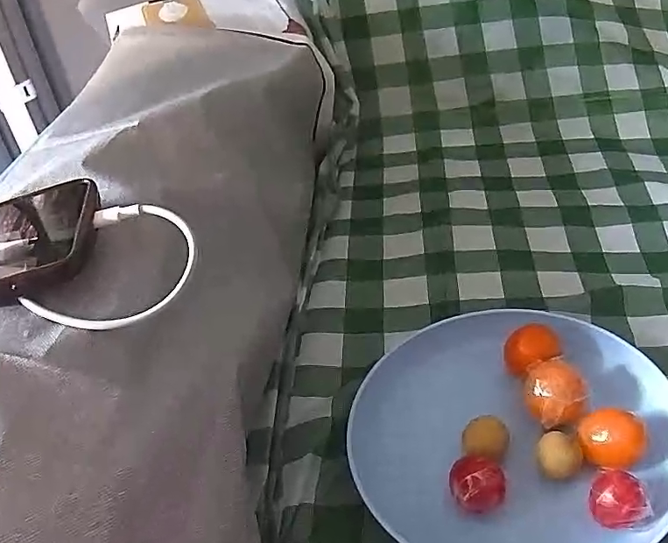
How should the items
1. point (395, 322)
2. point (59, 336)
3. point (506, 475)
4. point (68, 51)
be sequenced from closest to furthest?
point (59, 336)
point (506, 475)
point (395, 322)
point (68, 51)

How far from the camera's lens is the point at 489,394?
0.376 meters

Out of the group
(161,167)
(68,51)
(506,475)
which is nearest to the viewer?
(506,475)

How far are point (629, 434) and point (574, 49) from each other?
0.452m

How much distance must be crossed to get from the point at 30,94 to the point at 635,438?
0.752 metres

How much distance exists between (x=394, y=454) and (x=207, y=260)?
145 mm

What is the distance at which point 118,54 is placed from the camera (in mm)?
491

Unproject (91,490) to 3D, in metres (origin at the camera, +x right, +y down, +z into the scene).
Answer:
(-0.093, 0.079, 0.225)

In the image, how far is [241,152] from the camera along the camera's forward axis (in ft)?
1.377

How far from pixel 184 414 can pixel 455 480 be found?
0.462 ft

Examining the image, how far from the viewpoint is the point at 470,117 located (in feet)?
2.149

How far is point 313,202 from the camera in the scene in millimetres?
559

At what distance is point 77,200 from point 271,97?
0.207 meters

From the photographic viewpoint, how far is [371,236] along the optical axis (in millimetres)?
535

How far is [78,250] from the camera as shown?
27.6cm

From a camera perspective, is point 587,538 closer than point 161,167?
Yes

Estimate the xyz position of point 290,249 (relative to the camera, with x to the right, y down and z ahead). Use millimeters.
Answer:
(-30, -16, 454)

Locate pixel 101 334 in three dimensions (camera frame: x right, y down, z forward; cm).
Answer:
(-10.0, 2.5, 26.9)

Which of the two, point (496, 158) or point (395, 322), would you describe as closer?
point (395, 322)

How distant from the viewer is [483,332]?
0.405m

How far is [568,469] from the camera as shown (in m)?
0.316

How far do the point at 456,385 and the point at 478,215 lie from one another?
0.653 feet

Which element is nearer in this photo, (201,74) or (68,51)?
(201,74)
